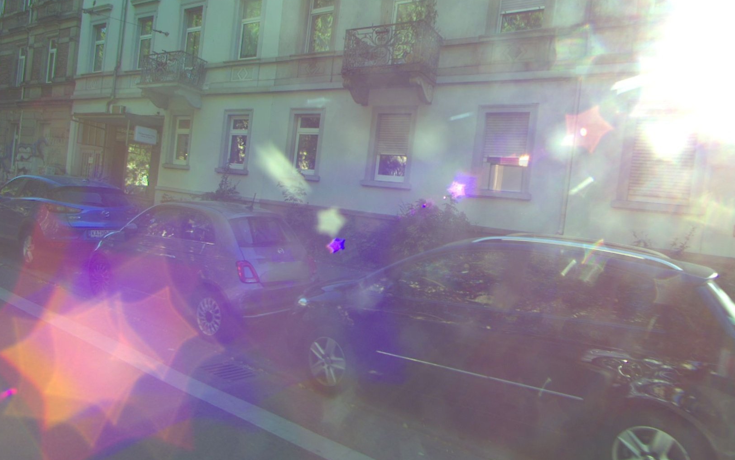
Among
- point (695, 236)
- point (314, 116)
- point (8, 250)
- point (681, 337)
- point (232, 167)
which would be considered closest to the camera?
point (681, 337)

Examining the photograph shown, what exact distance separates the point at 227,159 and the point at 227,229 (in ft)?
34.0

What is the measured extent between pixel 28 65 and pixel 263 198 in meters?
17.2

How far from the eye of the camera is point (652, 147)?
27.3 feet

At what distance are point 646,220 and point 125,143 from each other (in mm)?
18494

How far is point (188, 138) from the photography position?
17751mm

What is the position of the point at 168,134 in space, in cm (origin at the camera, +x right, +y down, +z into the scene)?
(-721, -335, 1641)

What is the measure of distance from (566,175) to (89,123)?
19.4 metres

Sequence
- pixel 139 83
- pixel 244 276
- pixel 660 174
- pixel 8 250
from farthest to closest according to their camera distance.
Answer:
pixel 139 83 > pixel 8 250 > pixel 660 174 > pixel 244 276

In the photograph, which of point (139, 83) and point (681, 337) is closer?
point (681, 337)

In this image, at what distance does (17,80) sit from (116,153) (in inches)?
419

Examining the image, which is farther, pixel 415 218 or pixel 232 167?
pixel 232 167

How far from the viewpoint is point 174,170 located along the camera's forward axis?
16.2 metres

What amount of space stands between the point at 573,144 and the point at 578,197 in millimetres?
1058

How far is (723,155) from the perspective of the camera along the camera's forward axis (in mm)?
7620

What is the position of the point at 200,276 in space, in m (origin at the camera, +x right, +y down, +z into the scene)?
(-1.92, 0.52, 5.22)

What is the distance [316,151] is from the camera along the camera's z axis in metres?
15.1

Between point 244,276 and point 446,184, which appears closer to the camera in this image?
point 244,276

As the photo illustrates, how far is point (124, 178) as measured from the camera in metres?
17.6

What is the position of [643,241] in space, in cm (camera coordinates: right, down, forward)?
(511, 20, 811)

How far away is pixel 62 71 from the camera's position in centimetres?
2043

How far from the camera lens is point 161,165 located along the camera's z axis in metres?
16.6

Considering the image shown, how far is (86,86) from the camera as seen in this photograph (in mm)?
19330
